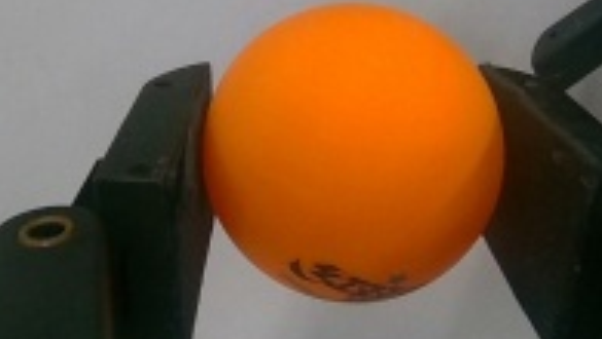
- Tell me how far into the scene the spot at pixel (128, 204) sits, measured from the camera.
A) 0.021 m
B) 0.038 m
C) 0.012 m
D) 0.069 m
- D) 0.069 m
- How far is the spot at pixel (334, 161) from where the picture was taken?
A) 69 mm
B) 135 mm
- A) 69 mm
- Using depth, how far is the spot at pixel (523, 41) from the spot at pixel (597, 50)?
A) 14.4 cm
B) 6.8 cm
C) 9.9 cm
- B) 6.8 cm
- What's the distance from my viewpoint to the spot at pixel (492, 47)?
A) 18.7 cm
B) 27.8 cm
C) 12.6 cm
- B) 27.8 cm
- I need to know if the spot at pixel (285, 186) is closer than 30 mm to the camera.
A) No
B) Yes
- A) No
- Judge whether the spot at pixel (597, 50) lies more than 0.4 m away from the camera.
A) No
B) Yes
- A) No
